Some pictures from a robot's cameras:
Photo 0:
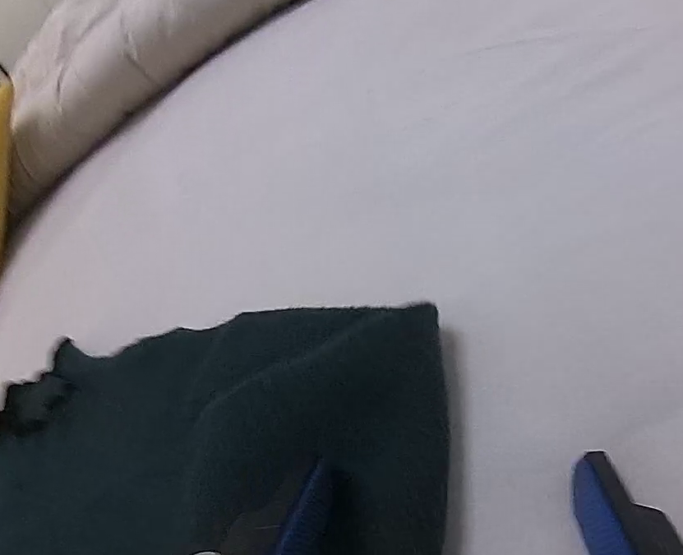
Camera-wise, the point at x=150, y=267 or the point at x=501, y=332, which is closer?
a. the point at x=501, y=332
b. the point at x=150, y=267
a. the point at x=501, y=332
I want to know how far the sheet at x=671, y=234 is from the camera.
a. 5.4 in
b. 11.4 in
a. 5.4 in
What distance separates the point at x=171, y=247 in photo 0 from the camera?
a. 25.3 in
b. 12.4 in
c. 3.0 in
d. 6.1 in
b. 12.4 in
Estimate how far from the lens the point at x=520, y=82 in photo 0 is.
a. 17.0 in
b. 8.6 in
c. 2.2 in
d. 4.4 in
b. 8.6 in
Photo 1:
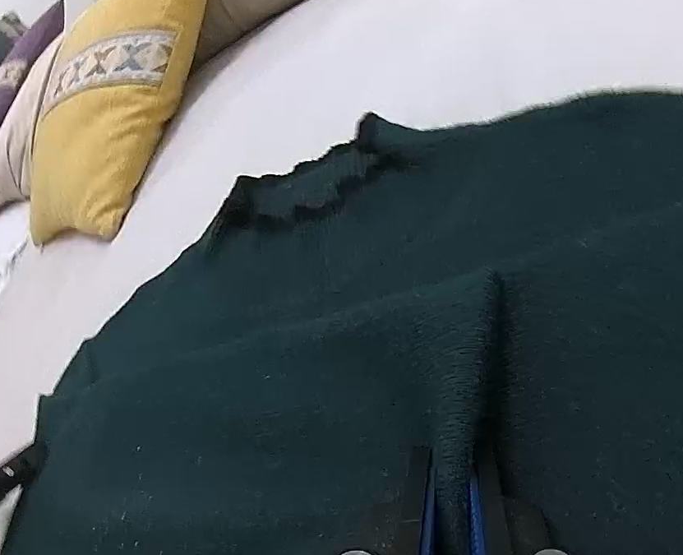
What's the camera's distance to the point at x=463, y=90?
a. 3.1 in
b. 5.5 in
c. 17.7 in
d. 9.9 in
d. 9.9 in
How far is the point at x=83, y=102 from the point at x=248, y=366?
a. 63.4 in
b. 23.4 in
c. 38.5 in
b. 23.4 in
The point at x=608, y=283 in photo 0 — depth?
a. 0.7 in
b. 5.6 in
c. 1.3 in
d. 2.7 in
b. 5.6 in
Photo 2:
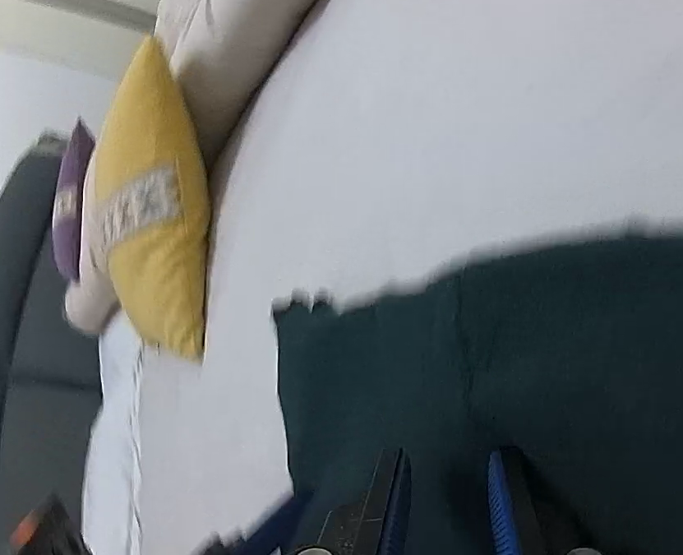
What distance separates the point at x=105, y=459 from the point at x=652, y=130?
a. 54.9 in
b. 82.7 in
a. 54.9 in
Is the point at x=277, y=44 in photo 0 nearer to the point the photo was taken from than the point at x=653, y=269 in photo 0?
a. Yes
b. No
b. No
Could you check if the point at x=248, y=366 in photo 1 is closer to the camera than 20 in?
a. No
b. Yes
b. Yes
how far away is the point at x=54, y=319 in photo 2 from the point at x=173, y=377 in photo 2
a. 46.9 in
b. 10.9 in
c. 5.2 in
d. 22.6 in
a. 46.9 in
